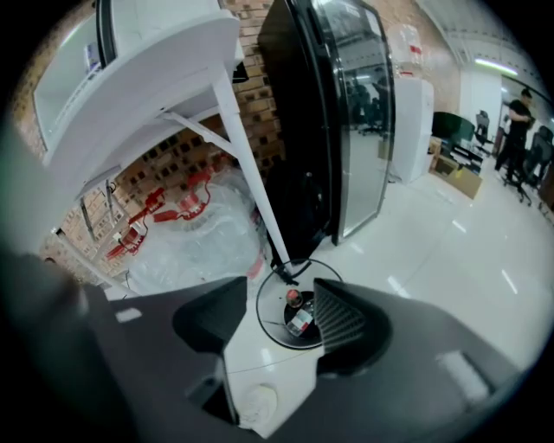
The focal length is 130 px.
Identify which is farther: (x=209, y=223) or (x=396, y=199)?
(x=396, y=199)

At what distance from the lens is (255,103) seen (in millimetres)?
540

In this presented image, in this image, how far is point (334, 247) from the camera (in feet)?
2.133

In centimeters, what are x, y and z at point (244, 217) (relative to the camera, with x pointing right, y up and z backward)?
(-9.4, -0.1, -34.7)

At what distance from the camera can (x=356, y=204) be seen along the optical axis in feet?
1.732

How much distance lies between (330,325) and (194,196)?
0.384m

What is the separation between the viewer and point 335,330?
0.224 ft

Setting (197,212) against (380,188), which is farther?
(380,188)

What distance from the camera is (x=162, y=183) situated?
59.3 cm

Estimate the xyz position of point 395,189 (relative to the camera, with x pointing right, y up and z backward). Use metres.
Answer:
(0.947, 0.230, -0.845)

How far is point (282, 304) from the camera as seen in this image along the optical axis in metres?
0.517

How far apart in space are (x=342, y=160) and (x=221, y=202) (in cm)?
37.4

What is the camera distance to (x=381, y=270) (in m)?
0.506

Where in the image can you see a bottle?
(299,320)

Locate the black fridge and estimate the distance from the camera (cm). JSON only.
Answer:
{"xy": [338, 121], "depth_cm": 29.1}

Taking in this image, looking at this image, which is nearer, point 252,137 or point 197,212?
point 197,212

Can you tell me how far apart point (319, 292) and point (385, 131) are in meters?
0.620

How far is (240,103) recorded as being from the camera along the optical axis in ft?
1.696

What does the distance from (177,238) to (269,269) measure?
0.393 m
